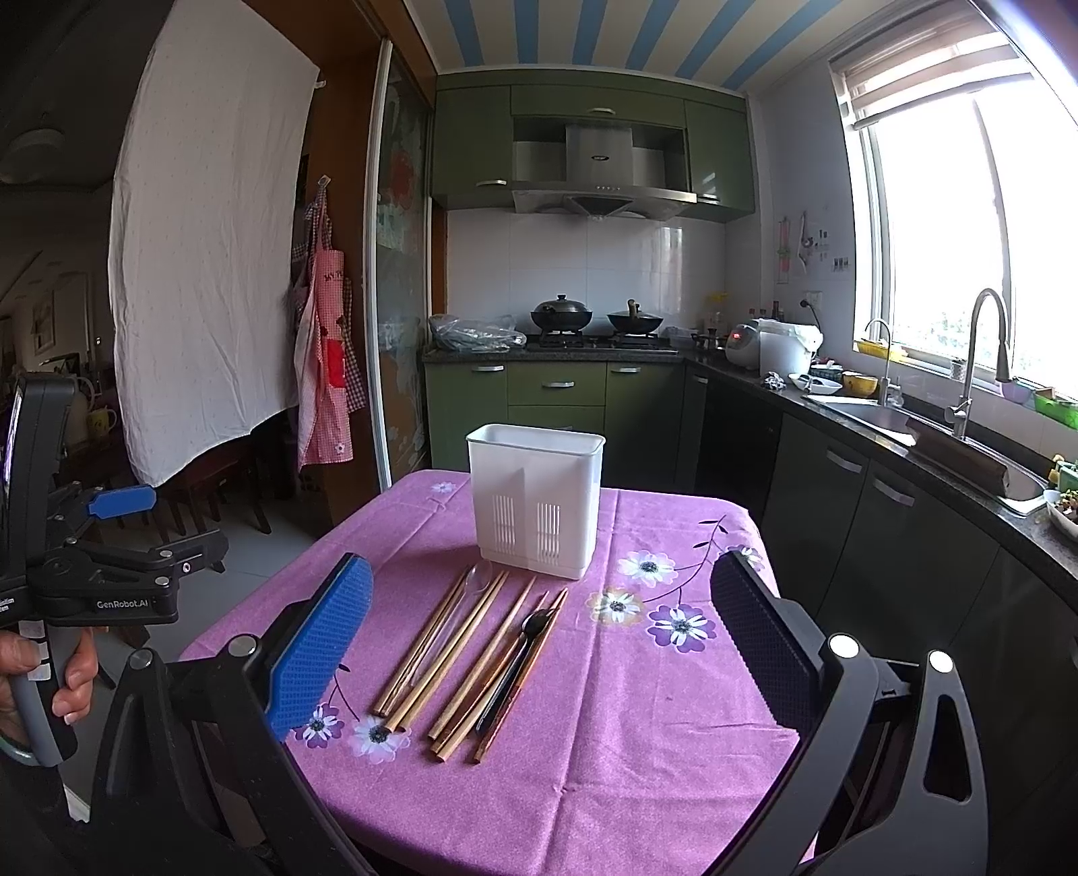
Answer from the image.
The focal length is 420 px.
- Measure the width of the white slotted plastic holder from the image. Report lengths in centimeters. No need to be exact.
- Side to side, the width of the white slotted plastic holder is about 14 centimetres.
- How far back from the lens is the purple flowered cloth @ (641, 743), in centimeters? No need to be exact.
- Looking through the camera, the purple flowered cloth @ (641, 743) is about 25 centimetres away.
